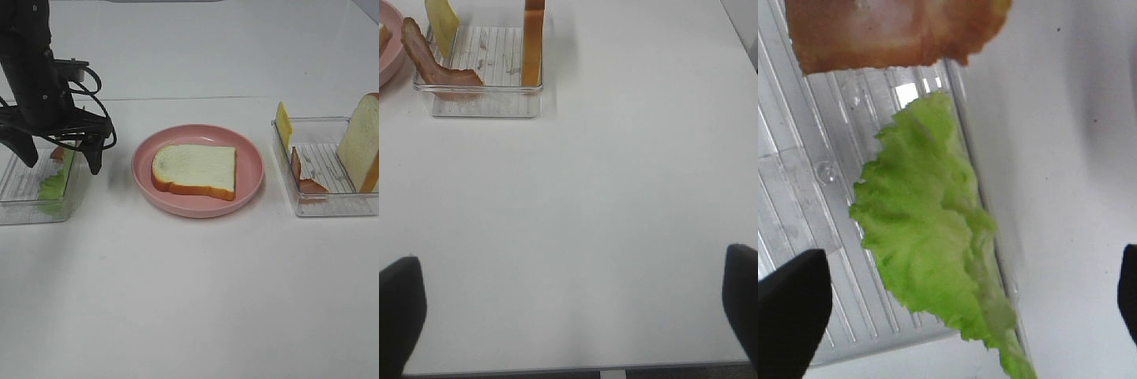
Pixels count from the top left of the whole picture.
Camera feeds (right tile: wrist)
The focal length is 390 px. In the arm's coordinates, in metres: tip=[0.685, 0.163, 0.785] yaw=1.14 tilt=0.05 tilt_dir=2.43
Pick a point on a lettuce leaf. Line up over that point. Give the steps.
Lettuce leaf: at (933, 238)
Going straight down, the gripper lands at: (970, 205)
Gap right in the picture: about -0.016 m
Gap up in the picture: about -0.011 m
Picture right, in the arm's axes = (cos(yaw), sin(yaw)) = (cos(1.14), sin(1.14)) = (0.418, 0.909)
Picture up, in the arm's axes = (-sin(yaw), cos(yaw)) = (-0.909, 0.418)
Move = gap right * picture right + gap up * picture up = -0.016 * (0.418, 0.909) + (-0.011) * (-0.909, 0.418) = (0.003, -0.019) m
Target = tip + move = (0.685, 0.163) + (0.003, -0.019) = (0.688, 0.144) m
Distance to move = sqrt(0.003^2 + (-0.019)^2) = 0.019 m
Lined up before the move (within 0.02 m)? 0.019 < 0.02, so yes
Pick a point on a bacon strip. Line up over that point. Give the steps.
Bacon strip: at (889, 31)
Going straight down, the gripper lands at: (970, 205)
Gap right in the picture: about -0.032 m
Gap up in the picture: about 0.071 m
Picture right, in the arm's axes = (cos(yaw), sin(yaw)) = (cos(1.14), sin(1.14)) = (0.418, 0.909)
Picture up, in the arm's axes = (-sin(yaw), cos(yaw)) = (-0.909, 0.418)
Move = gap right * picture right + gap up * picture up = -0.032 * (0.418, 0.909) + 0.071 * (-0.909, 0.418) = (-0.078, 0.001) m
Target = tip + move = (0.685, 0.163) + (-0.078, 0.001) = (0.607, 0.164) m
Distance to move = sqrt((-0.078)^2 + 0.001^2) = 0.078 m
Lined up before the move (within 0.02 m)? 0.078 >= 0.02, so no
